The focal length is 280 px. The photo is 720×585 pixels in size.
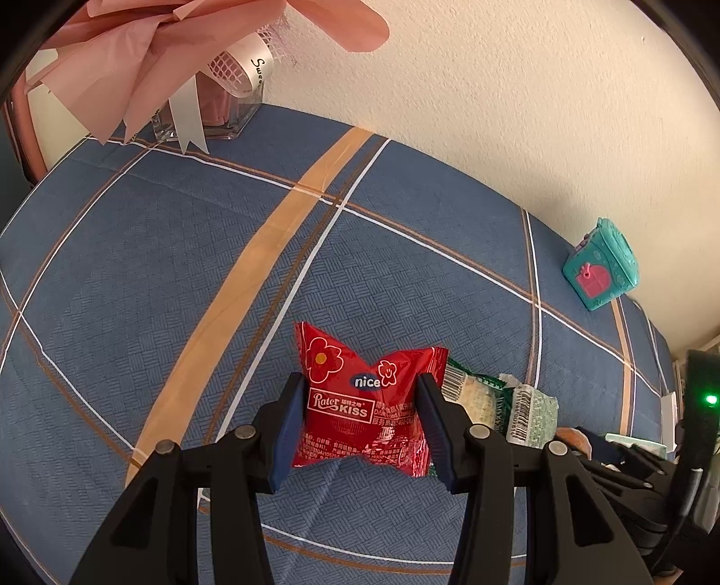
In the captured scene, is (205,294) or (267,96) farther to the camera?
(267,96)

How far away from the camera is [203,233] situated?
0.174 meters

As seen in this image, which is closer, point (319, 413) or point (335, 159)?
point (319, 413)

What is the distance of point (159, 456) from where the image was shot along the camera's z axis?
0.183 ft

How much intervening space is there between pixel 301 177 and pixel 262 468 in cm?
22.3

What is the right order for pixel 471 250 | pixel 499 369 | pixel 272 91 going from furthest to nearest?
pixel 272 91, pixel 471 250, pixel 499 369

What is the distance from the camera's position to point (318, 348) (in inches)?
4.47

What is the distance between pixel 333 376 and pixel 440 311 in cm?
11.2

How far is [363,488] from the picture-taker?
0.437 feet

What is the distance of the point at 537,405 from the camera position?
0.155m

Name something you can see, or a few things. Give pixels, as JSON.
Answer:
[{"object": "clear vase", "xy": [245, 110]}]

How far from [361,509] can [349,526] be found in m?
0.013

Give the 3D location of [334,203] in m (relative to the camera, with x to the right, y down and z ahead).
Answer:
(-0.020, -0.086, 0.212)

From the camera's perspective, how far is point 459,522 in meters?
0.133

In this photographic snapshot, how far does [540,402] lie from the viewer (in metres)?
0.157

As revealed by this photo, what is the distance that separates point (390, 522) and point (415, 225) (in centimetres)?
22.0

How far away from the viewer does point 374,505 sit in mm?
130

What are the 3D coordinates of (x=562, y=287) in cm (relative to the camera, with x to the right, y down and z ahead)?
(23.2, -2.5, 25.2)
